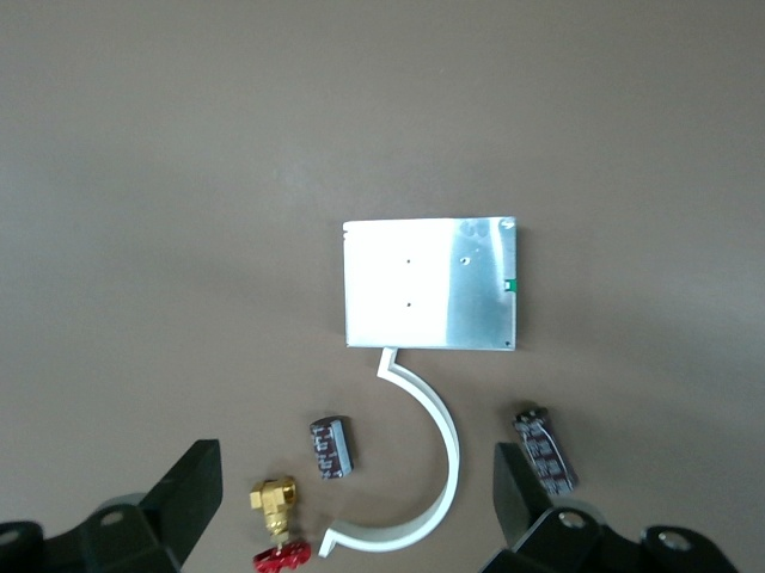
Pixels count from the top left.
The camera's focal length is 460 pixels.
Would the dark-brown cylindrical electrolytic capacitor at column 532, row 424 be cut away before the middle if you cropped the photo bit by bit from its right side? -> yes
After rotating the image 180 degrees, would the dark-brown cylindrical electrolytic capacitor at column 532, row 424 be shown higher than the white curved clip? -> no
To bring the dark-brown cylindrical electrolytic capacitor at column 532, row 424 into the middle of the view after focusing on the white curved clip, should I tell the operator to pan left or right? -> right
